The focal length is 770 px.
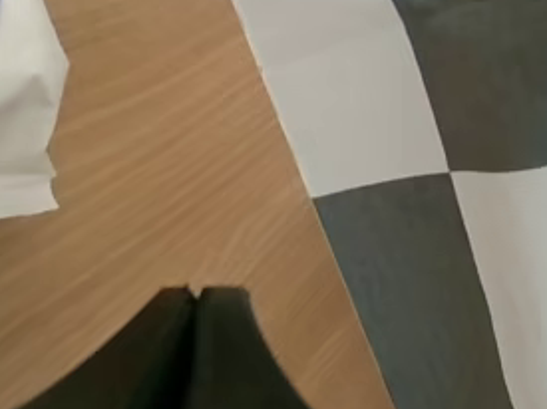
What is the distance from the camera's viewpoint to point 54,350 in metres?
0.29

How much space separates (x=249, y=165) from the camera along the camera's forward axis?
39.6 centimetres

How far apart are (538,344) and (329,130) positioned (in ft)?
0.49

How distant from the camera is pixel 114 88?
32.9cm

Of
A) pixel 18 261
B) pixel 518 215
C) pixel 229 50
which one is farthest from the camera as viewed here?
pixel 229 50

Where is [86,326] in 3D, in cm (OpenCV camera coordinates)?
(-7.1, 4.6, 30.4)

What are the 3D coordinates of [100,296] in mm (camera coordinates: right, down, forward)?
(-68, 36, 311)

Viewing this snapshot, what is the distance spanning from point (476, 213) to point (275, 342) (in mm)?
117

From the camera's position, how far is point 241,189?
1.272ft

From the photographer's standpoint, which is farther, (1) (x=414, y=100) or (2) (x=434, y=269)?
(2) (x=434, y=269)

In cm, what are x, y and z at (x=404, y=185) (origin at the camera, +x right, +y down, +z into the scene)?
(6.8, -1.0, 39.9)

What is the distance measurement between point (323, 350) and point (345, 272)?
0.155 feet

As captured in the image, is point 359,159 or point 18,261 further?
point 359,159

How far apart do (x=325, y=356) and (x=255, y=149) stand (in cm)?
11.7

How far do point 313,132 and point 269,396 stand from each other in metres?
0.34

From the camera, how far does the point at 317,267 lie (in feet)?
1.41

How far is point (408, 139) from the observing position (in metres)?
0.39

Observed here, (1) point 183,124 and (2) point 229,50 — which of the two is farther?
(2) point 229,50

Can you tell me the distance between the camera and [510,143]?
34.5 cm

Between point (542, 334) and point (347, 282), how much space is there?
0.11m

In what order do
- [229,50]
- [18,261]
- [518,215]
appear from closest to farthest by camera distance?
[18,261]
[518,215]
[229,50]

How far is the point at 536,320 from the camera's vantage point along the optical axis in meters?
0.38

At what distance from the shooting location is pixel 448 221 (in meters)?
0.39
